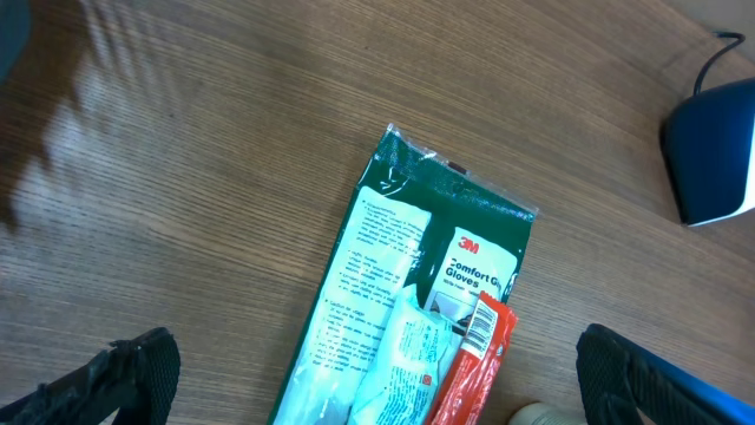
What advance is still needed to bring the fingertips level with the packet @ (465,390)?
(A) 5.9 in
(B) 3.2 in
B

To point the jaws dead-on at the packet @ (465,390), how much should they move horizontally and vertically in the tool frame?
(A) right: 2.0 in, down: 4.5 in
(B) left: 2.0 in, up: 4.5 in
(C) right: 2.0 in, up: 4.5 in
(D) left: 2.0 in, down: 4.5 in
A

